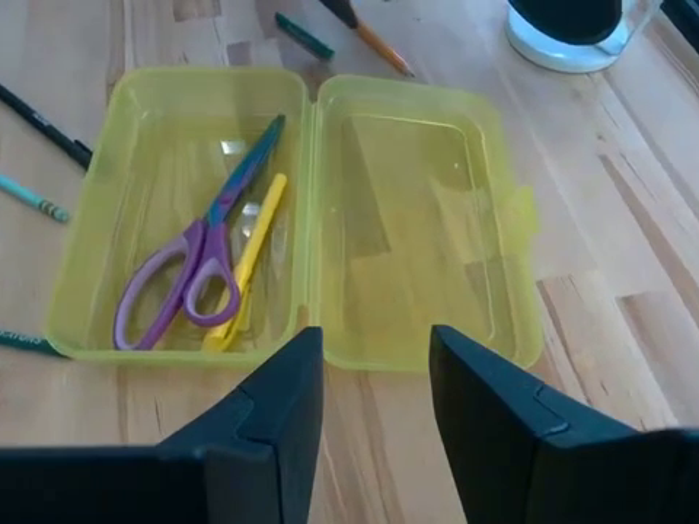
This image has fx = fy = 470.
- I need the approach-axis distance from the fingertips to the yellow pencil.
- About 19.0cm.
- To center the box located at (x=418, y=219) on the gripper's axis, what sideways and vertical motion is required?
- Right 4.9cm, down 3.2cm.
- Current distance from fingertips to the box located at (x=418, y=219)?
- About 23.3cm.
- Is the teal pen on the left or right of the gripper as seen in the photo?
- Left.
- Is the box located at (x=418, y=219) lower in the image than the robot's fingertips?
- No.
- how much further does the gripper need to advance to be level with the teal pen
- About 35.8cm.
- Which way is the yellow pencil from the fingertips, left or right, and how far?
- Left 6.6cm.
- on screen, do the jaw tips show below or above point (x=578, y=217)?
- Below.
